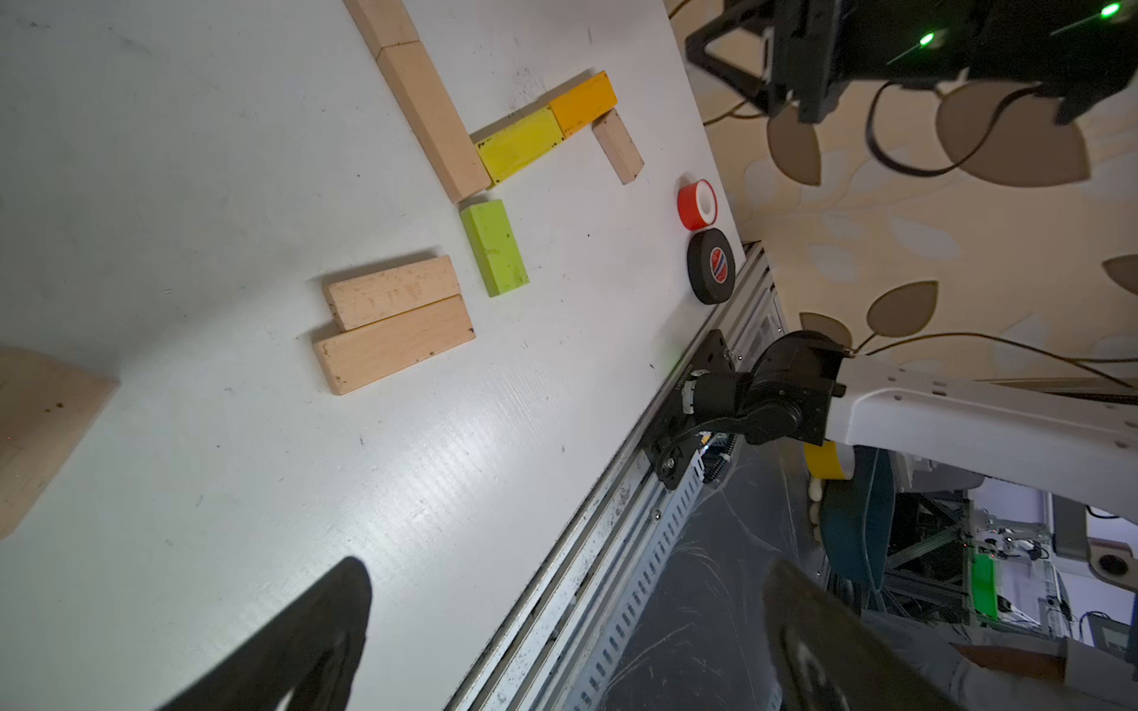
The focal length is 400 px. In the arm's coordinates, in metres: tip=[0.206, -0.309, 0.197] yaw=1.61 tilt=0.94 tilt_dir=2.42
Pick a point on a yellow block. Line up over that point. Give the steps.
Yellow block: pixel (527, 139)
Going straight down, the gripper lands at: (352, 488)
Error right in the picture ≈ 0.098 m
Error up in the picture ≈ 0.235 m
Picture right, in the arm's axes = (cos(yaw), sin(yaw)) = (cos(1.61), sin(1.61)) = (-0.039, 0.999)
Picture up, in the arm's axes = (-sin(yaw), cos(yaw)) = (-0.999, -0.039)
Move = error right · picture right + error up · picture up = 0.098 · (-0.039, 0.999) + 0.235 · (-0.999, -0.039) = (-0.239, 0.089) m
Goal = tip + move = (0.206, -0.309) + (-0.239, 0.089) = (-0.033, -0.220) m
Length of the move = √((-0.239)² + 0.089²) = 0.255 m
Lined up already (within 0.02 m)? 0.255 ≥ 0.02, so no
